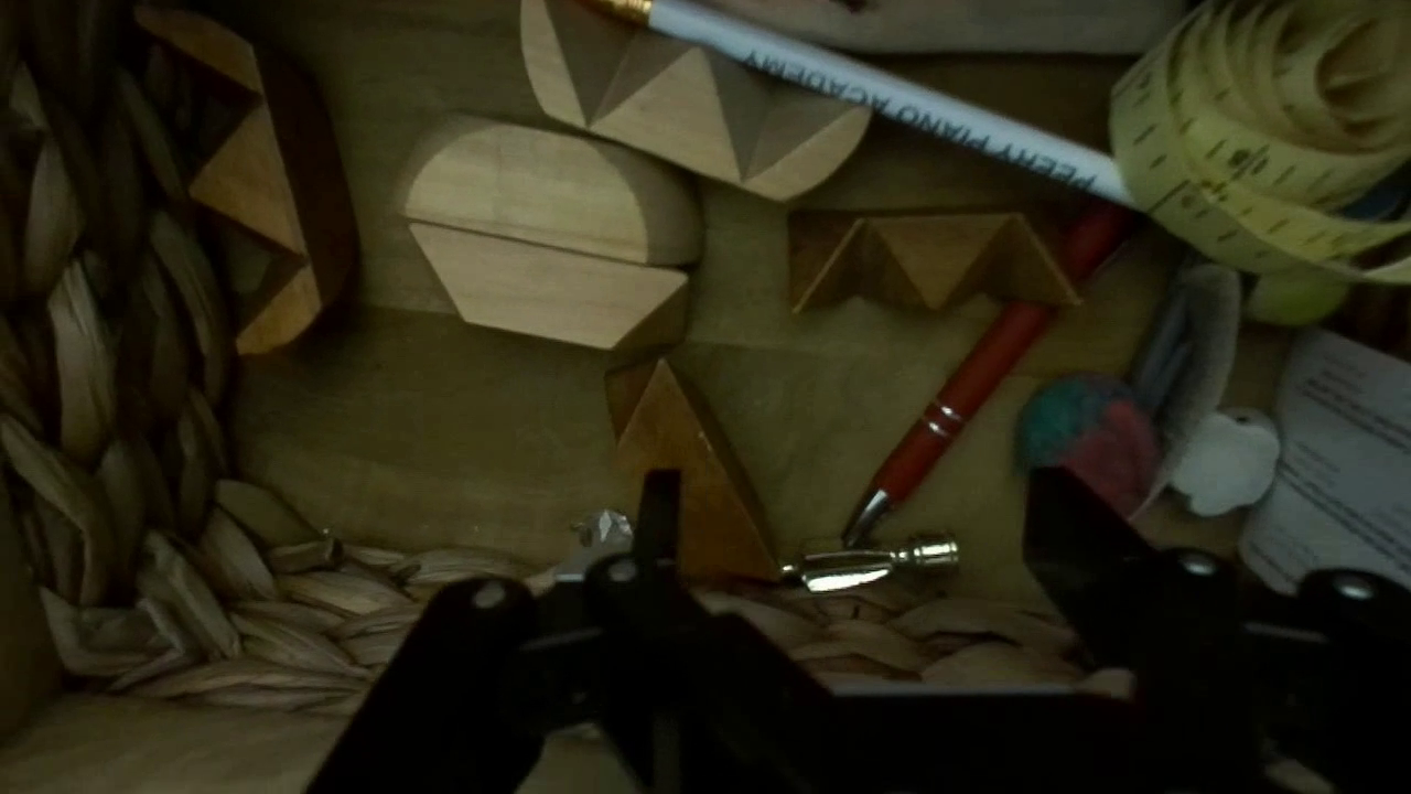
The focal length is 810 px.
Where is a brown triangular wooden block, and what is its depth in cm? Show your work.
Pixel: (700, 474)
Edge pixels: (617, 370), (727, 576)
Size in pixels = sqrt((727 - 617)^2 + (576 - 370)^2) = 234 px
True size: about 6.0 cm
Depth = focal length * true size / size in pixels = 810 * 6.0 / 234 = 20.8 cm
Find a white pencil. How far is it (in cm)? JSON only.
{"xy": [881, 99], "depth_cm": 16.7}
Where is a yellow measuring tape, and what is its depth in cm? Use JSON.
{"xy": [1235, 165], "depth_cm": 13.9}
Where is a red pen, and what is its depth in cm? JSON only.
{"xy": [959, 408], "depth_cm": 19.9}
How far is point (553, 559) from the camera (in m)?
0.232
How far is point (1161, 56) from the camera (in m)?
0.146
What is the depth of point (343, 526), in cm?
23.3
